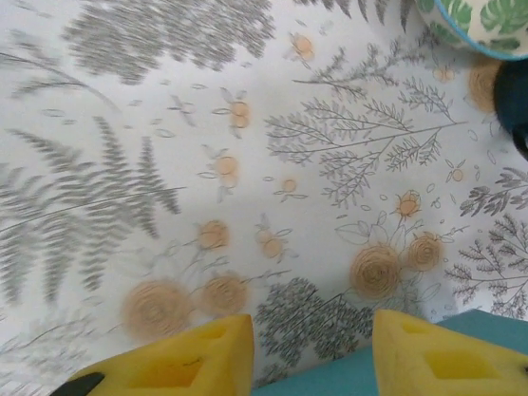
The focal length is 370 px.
Which half of the photo would a careless crop have to discard to lose the part of the leaf-patterned bowl at (494,6), left or right?
A) right
B) left
-> A
Relative to the leaf-patterned bowl at (494,6), is steering to the right a move toward or away from it?
A) toward
B) away from
-> A
